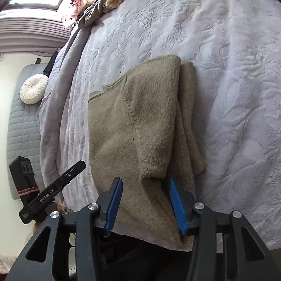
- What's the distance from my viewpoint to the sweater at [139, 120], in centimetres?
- about 15.5 centimetres
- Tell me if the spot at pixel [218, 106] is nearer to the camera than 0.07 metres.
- no
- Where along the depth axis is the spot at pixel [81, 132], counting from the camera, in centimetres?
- about 40.0 centimetres
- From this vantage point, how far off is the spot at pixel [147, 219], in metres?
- about 0.136 metres
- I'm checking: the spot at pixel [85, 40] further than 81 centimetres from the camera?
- no
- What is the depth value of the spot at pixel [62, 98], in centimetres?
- about 51.2 centimetres
